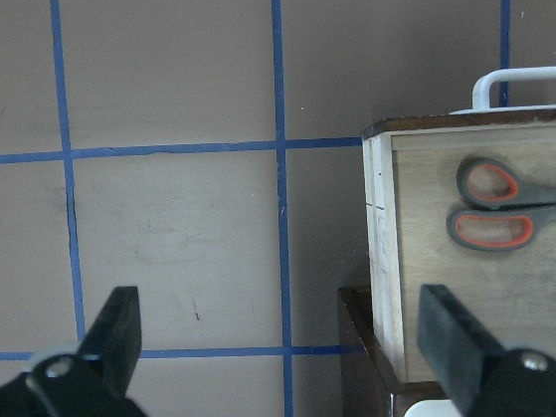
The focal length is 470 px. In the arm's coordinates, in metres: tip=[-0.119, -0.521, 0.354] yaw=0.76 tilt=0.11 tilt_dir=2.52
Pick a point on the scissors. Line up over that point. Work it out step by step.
Scissors: at (517, 210)
Going straight down, the gripper lands at: (270, 179)
Error right in the picture ≈ 0.203 m
Error up in the picture ≈ -0.016 m
Picture right, in the arm's axes = (cos(yaw), sin(yaw)) = (cos(0.76), sin(0.76)) = (0.725, 0.689)
Picture up, in the arm's axes = (-sin(yaw), cos(yaw)) = (-0.689, 0.725)
Move = error right × picture right + error up × picture up = 0.203 × (0.725, 0.689) + (-0.016) × (-0.689, 0.725) = (0.158, 0.128) m
Target = tip + move = (-0.119, -0.521) + (0.158, 0.128) = (0.039, -0.393) m
Distance to move = √(0.158² + 0.128²) = 0.203 m
Lined up before the move (within 0.02 m)? 0.203 ≥ 0.02, so no
